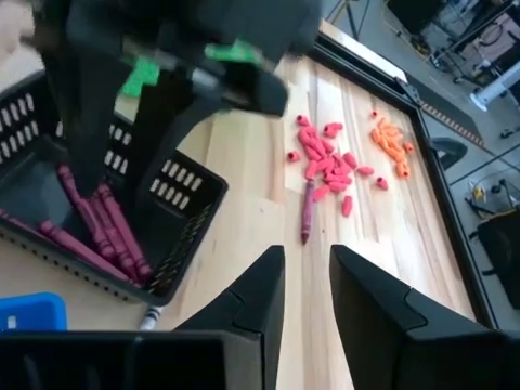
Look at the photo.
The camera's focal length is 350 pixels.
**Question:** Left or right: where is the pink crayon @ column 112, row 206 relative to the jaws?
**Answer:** left

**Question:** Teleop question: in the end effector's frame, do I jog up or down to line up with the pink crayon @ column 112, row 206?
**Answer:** down

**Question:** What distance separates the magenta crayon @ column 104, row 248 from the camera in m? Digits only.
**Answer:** 0.249

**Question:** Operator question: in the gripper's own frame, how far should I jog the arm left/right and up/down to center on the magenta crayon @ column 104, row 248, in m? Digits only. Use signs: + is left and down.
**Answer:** +0.136, +0.066

